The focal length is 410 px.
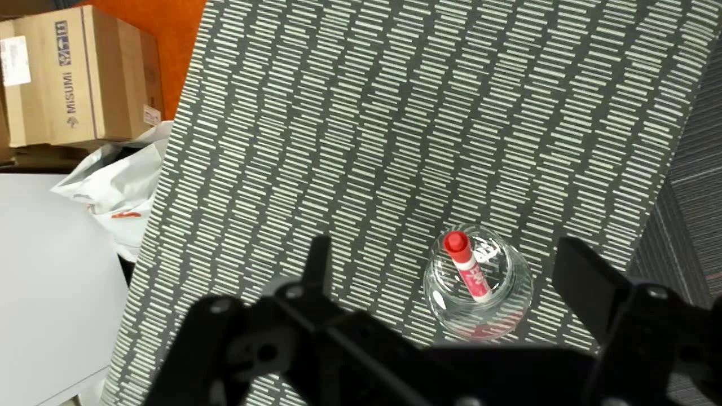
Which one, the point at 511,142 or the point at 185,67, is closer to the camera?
the point at 511,142

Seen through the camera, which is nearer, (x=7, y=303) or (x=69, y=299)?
(x=7, y=303)

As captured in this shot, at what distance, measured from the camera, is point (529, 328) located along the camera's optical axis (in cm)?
39.2

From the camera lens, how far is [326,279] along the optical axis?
0.14m

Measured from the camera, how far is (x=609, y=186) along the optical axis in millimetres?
372

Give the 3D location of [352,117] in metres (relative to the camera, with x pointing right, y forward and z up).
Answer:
(-0.011, 0.406, 0.085)

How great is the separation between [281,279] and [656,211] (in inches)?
33.54

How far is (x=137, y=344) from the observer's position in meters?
0.46

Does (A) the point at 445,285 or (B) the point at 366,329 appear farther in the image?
(A) the point at 445,285

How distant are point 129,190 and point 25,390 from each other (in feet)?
1.32

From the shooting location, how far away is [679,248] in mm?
884

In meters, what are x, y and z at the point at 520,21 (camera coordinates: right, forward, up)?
(0.142, 0.376, 0.166)

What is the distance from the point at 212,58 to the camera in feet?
1.40

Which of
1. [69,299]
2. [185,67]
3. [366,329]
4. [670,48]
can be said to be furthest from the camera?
[185,67]

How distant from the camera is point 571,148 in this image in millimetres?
375

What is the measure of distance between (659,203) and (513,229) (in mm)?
700

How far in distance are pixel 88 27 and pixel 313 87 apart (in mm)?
751

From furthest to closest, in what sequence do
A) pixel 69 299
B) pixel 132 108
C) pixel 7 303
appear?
pixel 132 108, pixel 69 299, pixel 7 303

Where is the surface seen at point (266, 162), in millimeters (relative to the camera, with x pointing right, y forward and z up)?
(-100, 423, 43)

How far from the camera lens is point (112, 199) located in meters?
0.84

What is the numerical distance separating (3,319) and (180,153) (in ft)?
2.03

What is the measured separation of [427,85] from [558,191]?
6.13 inches

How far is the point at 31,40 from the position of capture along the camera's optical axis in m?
0.90
